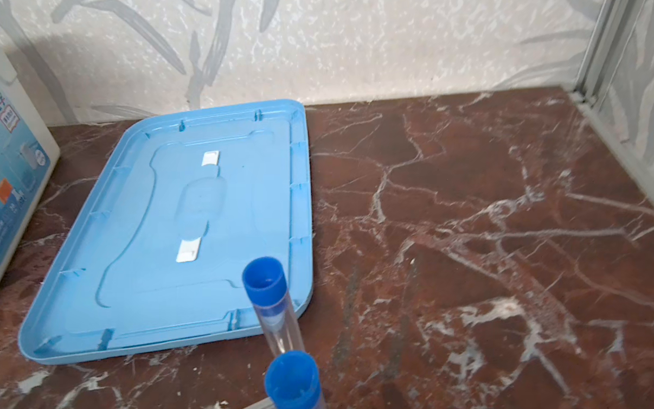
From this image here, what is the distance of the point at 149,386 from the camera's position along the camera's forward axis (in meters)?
0.290

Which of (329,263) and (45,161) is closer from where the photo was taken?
(329,263)

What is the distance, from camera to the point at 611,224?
33.2cm

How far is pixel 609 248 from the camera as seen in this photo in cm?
31.4

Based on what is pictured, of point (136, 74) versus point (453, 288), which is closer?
point (453, 288)

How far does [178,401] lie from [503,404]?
0.236 meters

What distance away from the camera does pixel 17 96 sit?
0.456 metres

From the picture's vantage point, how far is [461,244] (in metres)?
0.339

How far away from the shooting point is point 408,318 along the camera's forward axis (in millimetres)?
297

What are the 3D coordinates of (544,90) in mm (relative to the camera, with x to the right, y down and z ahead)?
(309, -150, 499)

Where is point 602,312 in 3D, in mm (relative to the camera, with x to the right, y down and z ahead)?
(222, 82, 276)

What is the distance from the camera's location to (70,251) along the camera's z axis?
38.7 cm

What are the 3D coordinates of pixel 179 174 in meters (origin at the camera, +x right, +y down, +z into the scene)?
(-0.176, -0.032, 0.459)

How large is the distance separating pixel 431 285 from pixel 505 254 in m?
0.077

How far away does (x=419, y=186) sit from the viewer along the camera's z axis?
0.402m

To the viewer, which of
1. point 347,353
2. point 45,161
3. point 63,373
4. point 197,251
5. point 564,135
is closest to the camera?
point 347,353

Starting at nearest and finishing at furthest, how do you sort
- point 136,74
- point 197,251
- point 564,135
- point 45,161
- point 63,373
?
point 63,373 → point 197,251 → point 564,135 → point 45,161 → point 136,74

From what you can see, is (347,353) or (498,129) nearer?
(347,353)

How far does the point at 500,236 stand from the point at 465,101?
0.758 feet

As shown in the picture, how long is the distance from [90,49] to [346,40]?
368mm

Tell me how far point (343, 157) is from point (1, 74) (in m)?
0.386

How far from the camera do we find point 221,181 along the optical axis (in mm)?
442

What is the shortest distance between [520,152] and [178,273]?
391mm
